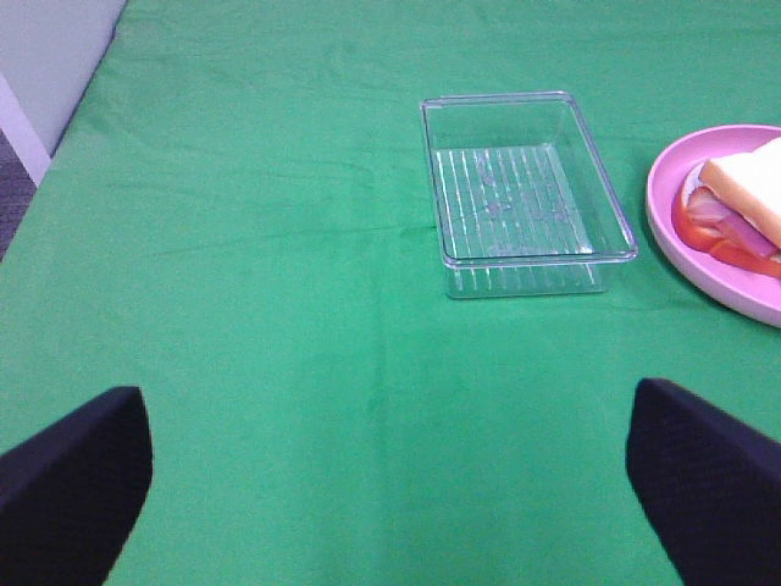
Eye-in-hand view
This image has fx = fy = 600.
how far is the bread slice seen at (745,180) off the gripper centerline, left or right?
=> Right by 25.8 cm
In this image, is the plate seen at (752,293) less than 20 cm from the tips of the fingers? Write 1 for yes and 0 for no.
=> 0
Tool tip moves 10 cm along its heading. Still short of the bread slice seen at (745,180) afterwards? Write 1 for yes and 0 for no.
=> 1
